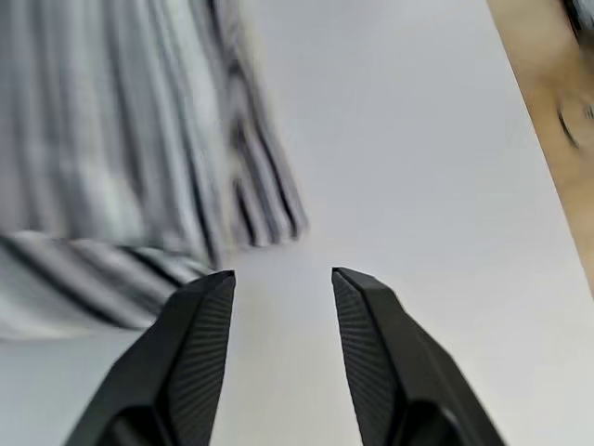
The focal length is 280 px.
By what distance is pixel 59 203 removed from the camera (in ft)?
0.338

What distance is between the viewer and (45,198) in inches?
3.99

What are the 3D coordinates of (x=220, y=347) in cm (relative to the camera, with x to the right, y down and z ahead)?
(-2.2, 3.0, 8.2)

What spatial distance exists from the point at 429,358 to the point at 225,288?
2.29 inches

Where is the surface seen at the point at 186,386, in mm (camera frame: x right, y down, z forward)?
(-23, 31, 60)

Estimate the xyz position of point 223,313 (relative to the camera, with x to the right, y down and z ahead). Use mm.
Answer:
(-21, 21, 85)

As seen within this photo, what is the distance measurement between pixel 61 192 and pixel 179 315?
0.078m

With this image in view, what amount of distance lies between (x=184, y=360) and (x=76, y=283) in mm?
69

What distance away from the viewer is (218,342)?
0.080 meters

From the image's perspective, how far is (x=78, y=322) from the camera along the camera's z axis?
0.099 meters

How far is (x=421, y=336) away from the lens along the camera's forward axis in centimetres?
6.2

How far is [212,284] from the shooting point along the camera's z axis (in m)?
0.082

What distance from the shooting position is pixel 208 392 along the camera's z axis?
0.235 ft

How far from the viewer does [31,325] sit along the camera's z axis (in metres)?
0.093

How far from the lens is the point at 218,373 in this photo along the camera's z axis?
7.9cm
